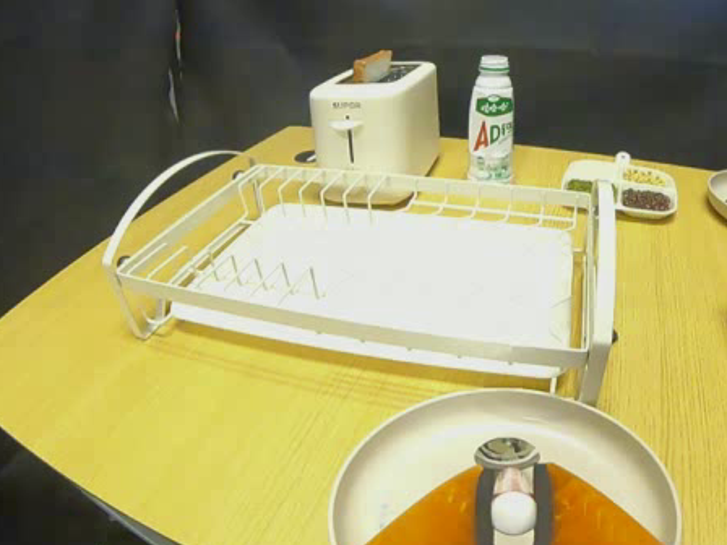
small divided dish pixel ... [627, 188]
the point at [440, 150] distance from viewpoint ... 81.0 centimeters
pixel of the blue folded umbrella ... no blue folded umbrella visible
bottle pixel ... [490, 119]
distance camera to the white toaster ... 58.4 centimeters
range the point at [716, 161] to the pale round plate located at [429, 456] ... 83.1 centimeters
